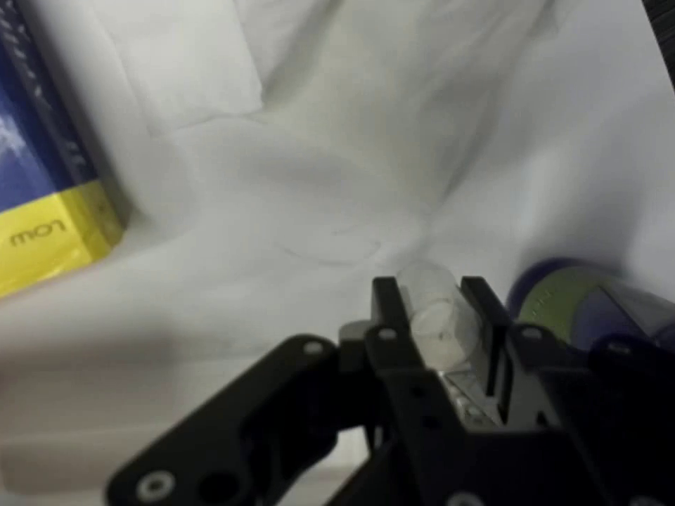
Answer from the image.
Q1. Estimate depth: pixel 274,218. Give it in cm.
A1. 21.4 centimetres.

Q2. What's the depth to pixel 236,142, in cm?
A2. 20.3 centimetres.

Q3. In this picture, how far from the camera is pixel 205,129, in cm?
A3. 19.9 centimetres.

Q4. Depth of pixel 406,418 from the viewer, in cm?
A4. 8.9 centimetres.

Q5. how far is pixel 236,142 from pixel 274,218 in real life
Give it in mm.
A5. 34 millimetres.

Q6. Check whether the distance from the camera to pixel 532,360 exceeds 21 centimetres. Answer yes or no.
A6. No.

